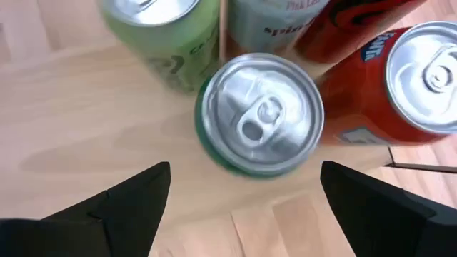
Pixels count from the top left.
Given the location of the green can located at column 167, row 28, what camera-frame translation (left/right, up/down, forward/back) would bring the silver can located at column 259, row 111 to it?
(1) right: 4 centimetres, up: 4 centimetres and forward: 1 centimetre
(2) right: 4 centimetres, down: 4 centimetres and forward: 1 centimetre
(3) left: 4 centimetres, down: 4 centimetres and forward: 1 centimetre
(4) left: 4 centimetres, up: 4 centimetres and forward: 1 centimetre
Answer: (4)
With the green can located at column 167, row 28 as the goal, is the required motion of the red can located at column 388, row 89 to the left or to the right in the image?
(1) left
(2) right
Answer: (1)
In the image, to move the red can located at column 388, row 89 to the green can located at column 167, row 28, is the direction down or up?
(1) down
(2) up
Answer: (2)
